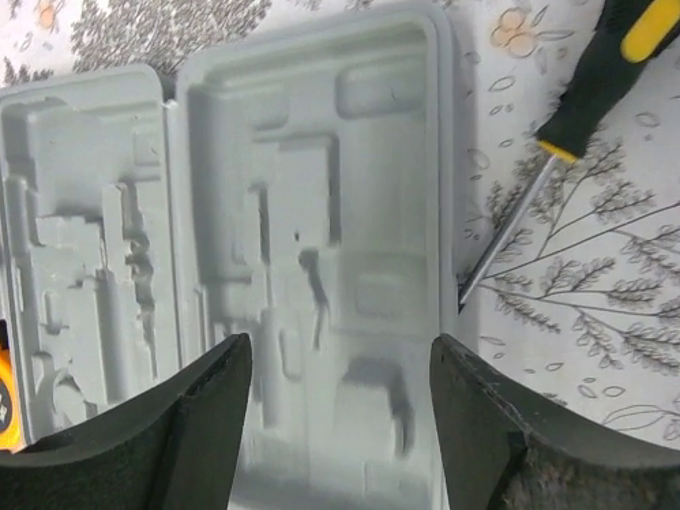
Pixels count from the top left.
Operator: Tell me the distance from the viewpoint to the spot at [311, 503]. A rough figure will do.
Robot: Looks like 25 cm.
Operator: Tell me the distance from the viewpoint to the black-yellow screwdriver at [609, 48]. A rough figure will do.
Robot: Looks like 16 cm.
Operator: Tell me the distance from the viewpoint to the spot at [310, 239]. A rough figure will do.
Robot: Looks like 23 cm.
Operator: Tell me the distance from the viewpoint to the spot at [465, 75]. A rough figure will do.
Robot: Looks like 20 cm.
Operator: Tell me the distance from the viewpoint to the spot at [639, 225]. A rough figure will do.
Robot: Looks like 18 cm.
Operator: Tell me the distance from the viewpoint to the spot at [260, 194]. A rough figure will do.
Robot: Looks like 24 cm.
